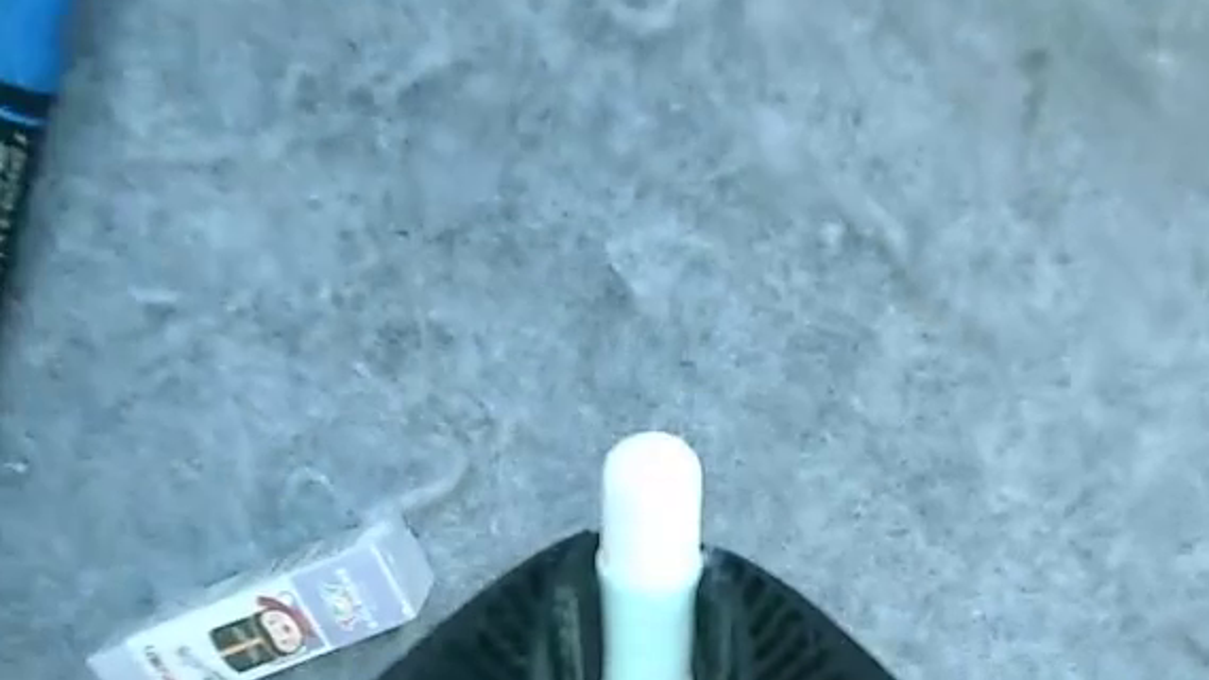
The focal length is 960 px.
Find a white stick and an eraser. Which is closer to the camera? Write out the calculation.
White stick: at (649, 564), depth ≈ 12.4 cm
Eraser: at (343, 591), depth ≈ 16.8 cm
Compare the depths: 12.4 < 16.8
Closer to the camera: white stick
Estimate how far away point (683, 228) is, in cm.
16.2
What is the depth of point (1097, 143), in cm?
15.8
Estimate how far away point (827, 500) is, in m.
0.178
